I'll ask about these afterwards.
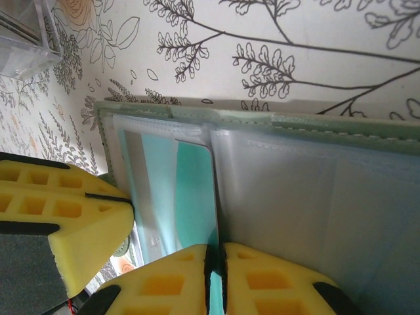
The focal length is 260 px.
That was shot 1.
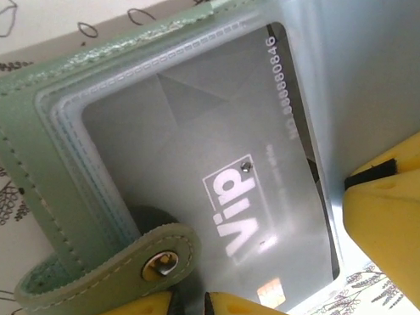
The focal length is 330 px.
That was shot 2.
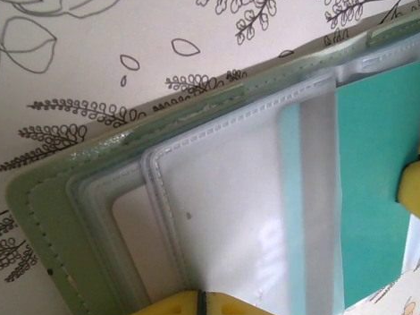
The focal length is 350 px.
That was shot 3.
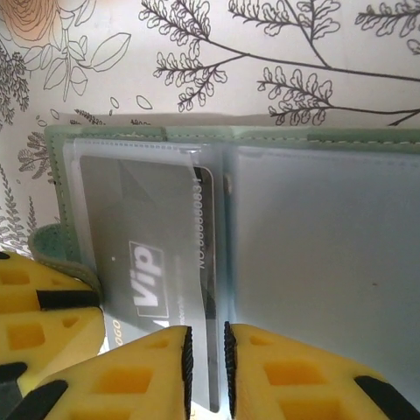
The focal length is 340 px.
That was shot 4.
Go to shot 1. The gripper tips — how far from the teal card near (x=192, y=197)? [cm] Approximately 2.3 centimeters.
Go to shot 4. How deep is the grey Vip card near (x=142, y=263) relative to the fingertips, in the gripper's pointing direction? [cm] Approximately 2.7 centimeters.
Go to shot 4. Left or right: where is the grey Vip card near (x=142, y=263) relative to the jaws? Left.
